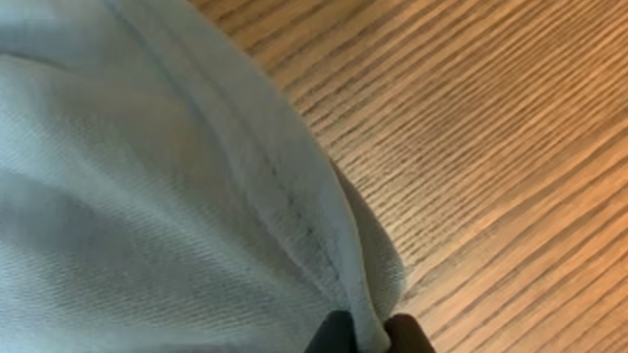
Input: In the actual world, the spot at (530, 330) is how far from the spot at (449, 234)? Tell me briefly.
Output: The spot at (530, 330) and the spot at (449, 234) sit about 6 cm from each other.
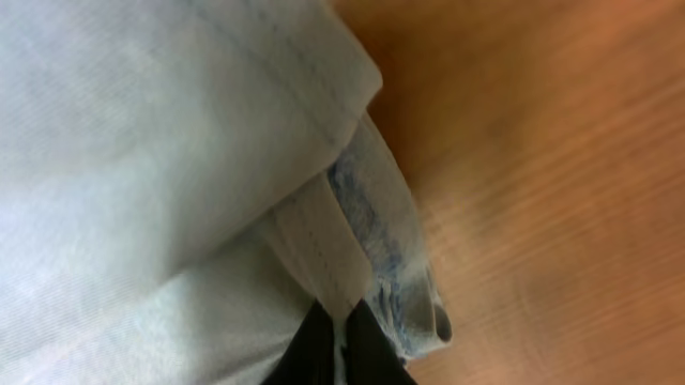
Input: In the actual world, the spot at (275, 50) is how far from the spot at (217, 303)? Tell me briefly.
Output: The spot at (275, 50) and the spot at (217, 303) sit about 7 cm from each other.
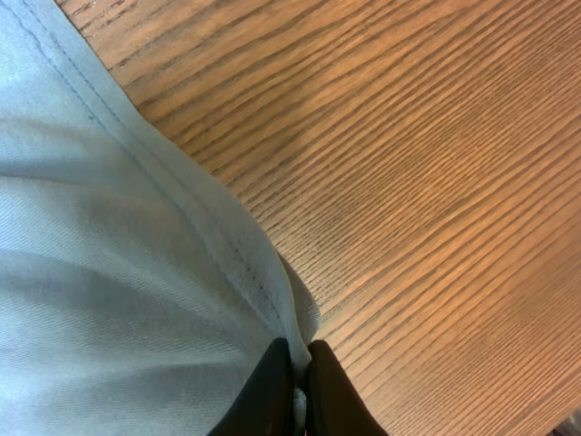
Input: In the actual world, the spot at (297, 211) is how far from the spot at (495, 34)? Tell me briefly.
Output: The spot at (297, 211) and the spot at (495, 34) sit about 14 cm from each other.
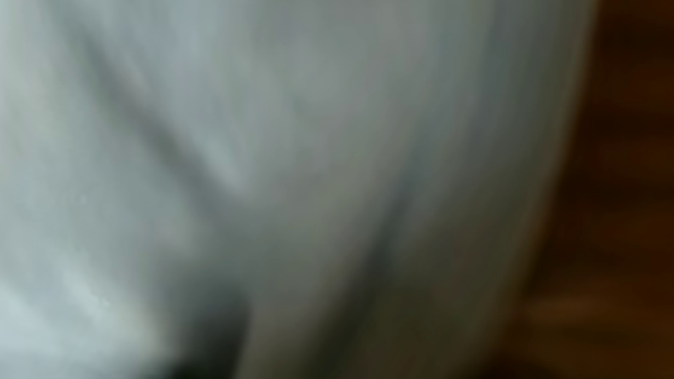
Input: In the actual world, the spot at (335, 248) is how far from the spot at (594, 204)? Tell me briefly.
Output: The spot at (335, 248) and the spot at (594, 204) sit about 3 cm from each other.
